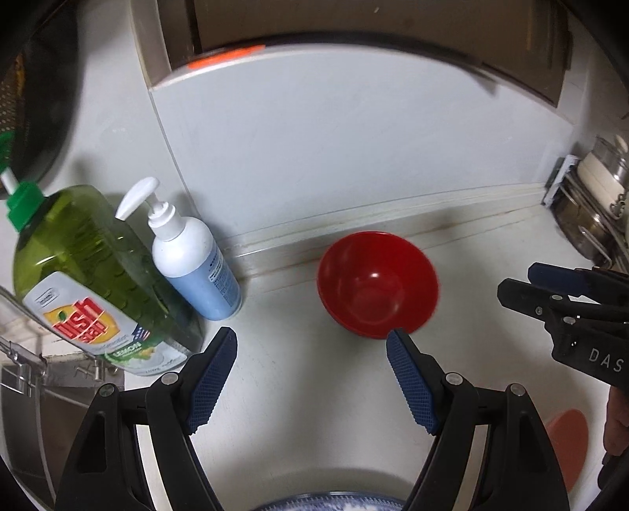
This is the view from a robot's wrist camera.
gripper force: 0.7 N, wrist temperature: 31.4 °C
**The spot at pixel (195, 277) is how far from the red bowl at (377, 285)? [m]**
0.191

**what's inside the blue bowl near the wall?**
that bowl's red, and it's empty

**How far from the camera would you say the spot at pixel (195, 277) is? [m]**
0.185

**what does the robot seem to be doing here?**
it looks like it's reaching toward a bowl on the kitchen counter, maybe to pick it up.

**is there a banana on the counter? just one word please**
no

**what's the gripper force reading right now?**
the gripper force is 0.7 N.

